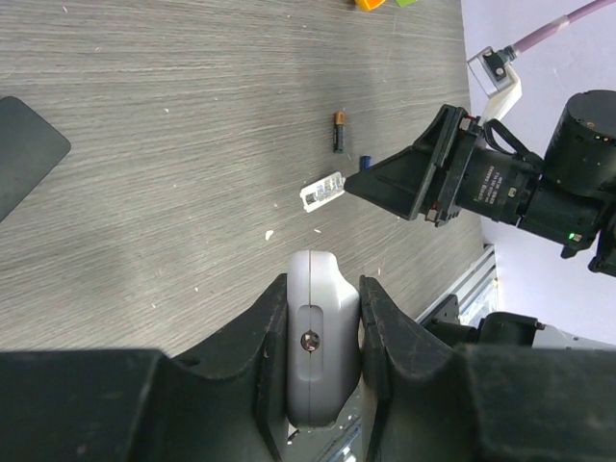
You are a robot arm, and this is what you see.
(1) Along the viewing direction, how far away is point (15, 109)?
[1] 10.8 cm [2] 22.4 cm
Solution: 2
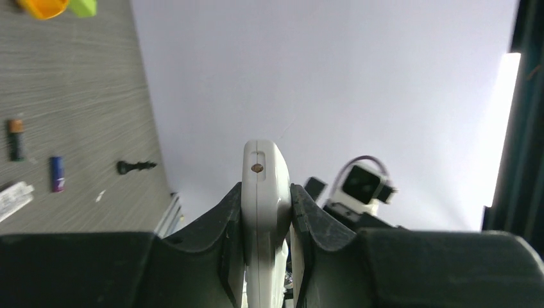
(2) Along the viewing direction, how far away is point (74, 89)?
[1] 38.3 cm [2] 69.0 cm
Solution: 1
